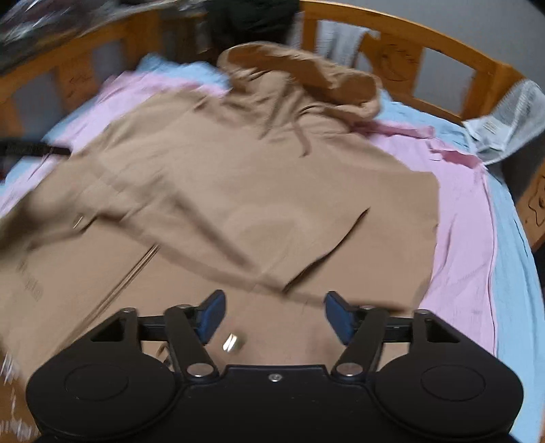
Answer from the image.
I'd like to know the distance between pixel [259, 59] and pixel [245, 122]. (Unit: centimeters)
My estimate is 16.4 centimetres.
please estimate depth for pixel [341, 79]
(Unit: centimeters)
It's 43.2 centimetres away.
how far between pixel [168, 43] and pixel [341, 79]
(Unit: centimeters)
74.1 centimetres or so.
How far does pixel [337, 230] sit from pixel [369, 283]? (Unit: centimeters)
About 6.9 centimetres.
Determine whether pixel [168, 43] is positioned farther from the camera than pixel [259, 59].
yes
Which lies at the greater depth: pixel [345, 45] or pixel [369, 283]?
Pixel [345, 45] is further away.
